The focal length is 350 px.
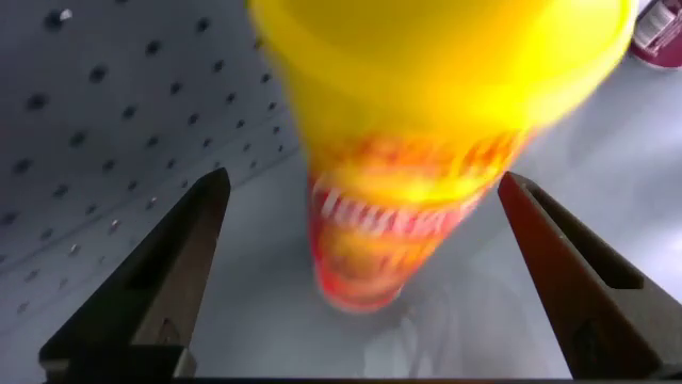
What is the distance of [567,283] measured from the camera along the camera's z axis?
3.50 inches

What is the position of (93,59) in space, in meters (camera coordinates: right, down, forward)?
(-0.121, -0.067, 0.166)

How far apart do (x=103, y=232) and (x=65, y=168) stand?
64mm

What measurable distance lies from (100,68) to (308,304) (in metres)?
0.18

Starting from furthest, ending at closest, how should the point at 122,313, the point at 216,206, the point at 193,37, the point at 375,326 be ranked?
the point at 375,326, the point at 193,37, the point at 216,206, the point at 122,313

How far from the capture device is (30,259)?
0.726ft

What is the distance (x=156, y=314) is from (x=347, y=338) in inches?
7.01

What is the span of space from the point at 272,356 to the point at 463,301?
0.443 feet

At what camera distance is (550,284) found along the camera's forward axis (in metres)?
0.10

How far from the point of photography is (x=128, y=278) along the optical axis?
3.13 inches

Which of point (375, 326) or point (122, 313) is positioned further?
point (375, 326)

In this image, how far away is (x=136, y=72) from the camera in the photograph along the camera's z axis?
182 mm

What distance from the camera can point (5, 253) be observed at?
208 mm

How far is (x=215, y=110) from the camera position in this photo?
0.23 metres

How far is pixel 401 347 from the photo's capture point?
230mm

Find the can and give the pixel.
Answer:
[405,230]

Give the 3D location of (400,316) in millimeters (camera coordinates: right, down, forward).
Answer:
(39, 82, 239)

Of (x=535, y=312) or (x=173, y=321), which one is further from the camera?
(x=535, y=312)
